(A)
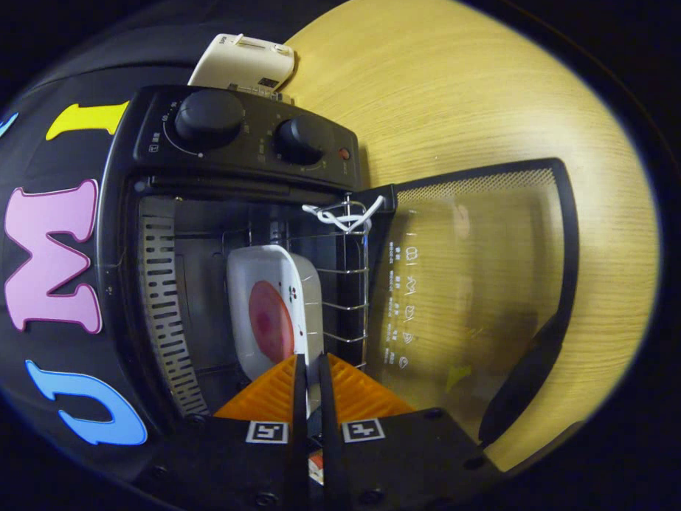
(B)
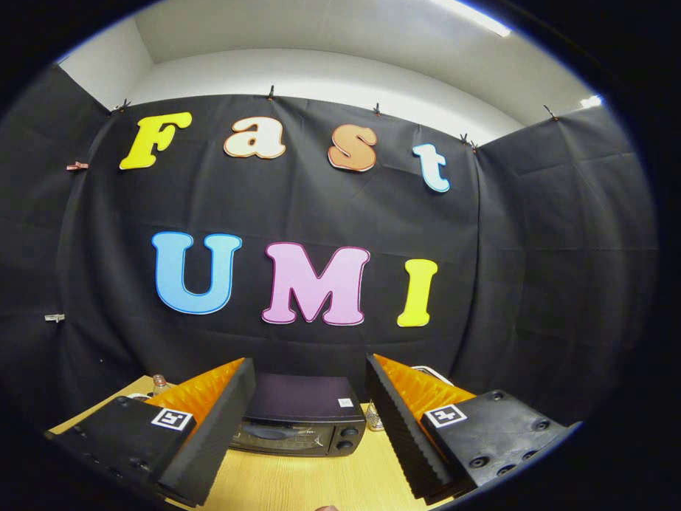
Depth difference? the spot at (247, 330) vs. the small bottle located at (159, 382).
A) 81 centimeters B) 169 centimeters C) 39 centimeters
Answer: C) 39 centimeters
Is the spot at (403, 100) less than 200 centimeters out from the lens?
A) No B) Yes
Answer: B) Yes
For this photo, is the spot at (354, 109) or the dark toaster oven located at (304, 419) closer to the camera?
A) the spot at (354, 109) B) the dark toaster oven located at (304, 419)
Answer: B) the dark toaster oven located at (304, 419)
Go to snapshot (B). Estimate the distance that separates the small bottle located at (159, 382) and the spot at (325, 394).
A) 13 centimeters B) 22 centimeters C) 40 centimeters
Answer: C) 40 centimeters
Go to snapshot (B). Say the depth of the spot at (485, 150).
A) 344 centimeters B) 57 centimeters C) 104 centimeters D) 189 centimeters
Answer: C) 104 centimeters
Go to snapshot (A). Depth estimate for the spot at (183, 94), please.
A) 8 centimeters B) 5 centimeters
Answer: A) 8 centimeters
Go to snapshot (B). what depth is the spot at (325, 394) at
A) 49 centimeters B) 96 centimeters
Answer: A) 49 centimeters
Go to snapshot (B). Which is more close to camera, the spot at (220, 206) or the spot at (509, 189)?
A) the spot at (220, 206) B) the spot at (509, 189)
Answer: A) the spot at (220, 206)
